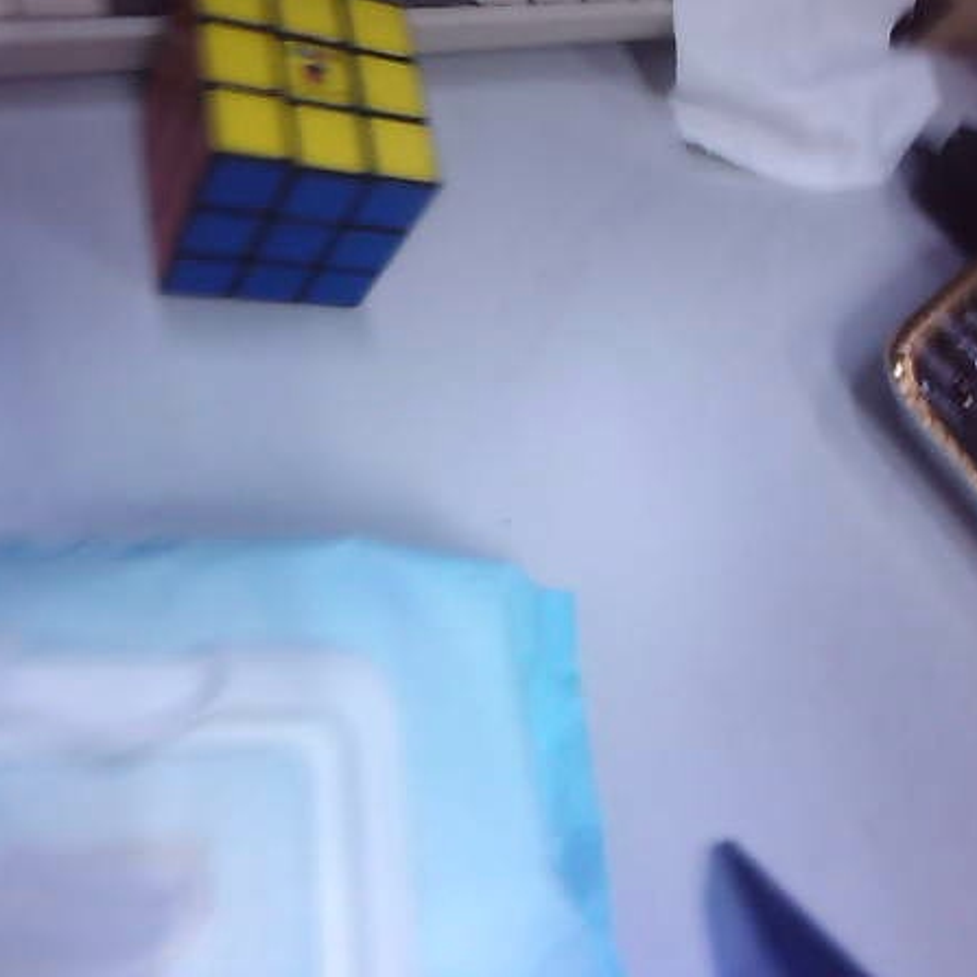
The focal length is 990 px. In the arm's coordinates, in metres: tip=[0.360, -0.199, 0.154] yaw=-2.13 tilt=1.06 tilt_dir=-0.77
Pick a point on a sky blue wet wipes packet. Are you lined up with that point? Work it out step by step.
Sky blue wet wipes packet: pixel (145, 803)
Spot straight below the gripper: (186, 920)
Error right in the image: about -0.010 m
Error up in the image: about 0.016 m
Image right, in the arm's axes = (cos(yaw), sin(yaw)) = (cos(-2.13), sin(-2.13)) = (-0.531, -0.848)
Image up, in the arm's axes = (-sin(yaw), cos(yaw)) = (0.848, -0.531)
Move = error right * image right + error up * image up = -0.010 * (-0.531, -0.848) + 0.016 * (0.848, -0.531) = (0.019, 0.000) m
New position = tip + move = (0.360, -0.199) + (0.019, 0.000) = (0.379, -0.199) m
Distance to move = sqrt(0.019^2 + 0.000^2) = 0.019 m
Lined up (within 0.02 m)? 0.019 < 0.02, so yes
